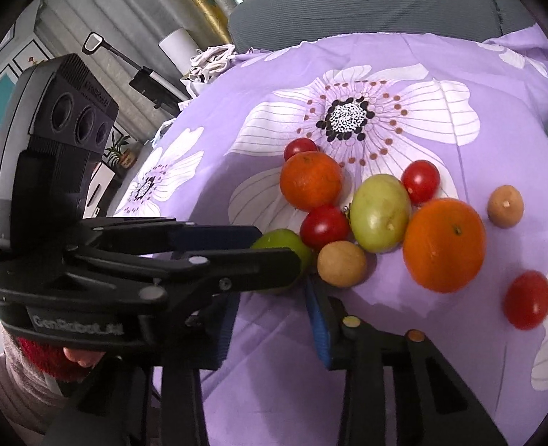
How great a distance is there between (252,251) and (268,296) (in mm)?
46

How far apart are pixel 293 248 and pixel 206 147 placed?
0.701 feet

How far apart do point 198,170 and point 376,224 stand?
20.9 centimetres

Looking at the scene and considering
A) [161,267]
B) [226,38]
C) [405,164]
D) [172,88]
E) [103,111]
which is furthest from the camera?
[172,88]

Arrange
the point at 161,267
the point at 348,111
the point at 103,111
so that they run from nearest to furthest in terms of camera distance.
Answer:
1. the point at 161,267
2. the point at 103,111
3. the point at 348,111

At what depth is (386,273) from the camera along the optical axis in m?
0.11

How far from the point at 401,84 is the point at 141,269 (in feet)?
0.73

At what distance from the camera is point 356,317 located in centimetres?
7.7

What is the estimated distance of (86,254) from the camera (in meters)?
0.06

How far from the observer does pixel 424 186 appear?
0.339ft

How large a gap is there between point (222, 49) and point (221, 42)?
466 mm

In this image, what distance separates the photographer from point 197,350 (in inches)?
2.40

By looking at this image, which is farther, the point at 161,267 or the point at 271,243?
the point at 271,243

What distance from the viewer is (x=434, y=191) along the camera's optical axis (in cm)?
10.3

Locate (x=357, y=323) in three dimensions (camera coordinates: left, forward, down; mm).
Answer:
(-32, 74, 38)

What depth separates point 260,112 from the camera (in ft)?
0.68

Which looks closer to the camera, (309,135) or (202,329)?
(202,329)

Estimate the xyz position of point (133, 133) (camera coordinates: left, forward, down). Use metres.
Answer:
(1.469, 1.836, -0.938)

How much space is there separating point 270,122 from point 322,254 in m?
0.15

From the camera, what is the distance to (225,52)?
1.806 ft

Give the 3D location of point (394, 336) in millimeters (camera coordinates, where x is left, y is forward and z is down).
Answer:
(-46, 67, 43)

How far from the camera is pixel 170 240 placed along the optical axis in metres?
0.13
